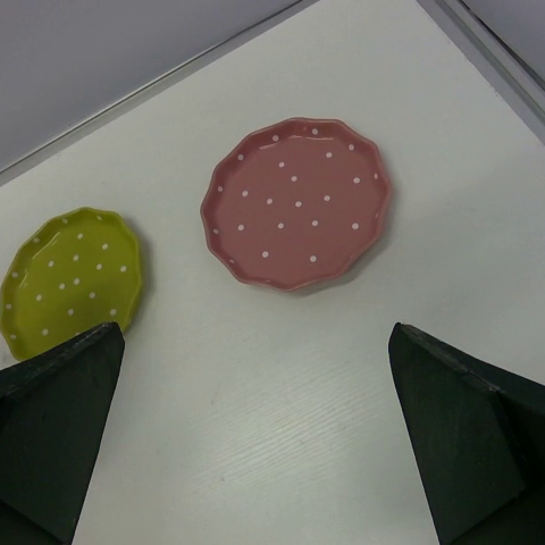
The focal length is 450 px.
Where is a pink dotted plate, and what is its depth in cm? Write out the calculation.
Position in the image: (295, 204)
Edges: (204, 228), (387, 178)
Size in pixels = √((387 − 204)² + (228 − 178)²) = 190 px
Actual size ≈ 19.2 cm
Distance = focal length × actual size / size in pixels = 450 × 19.2 / 190 = 45.5 cm
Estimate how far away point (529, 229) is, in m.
0.388
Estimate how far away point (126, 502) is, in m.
0.421
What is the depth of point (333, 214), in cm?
44.6
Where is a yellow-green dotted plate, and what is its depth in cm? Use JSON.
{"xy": [73, 278], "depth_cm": 52.3}
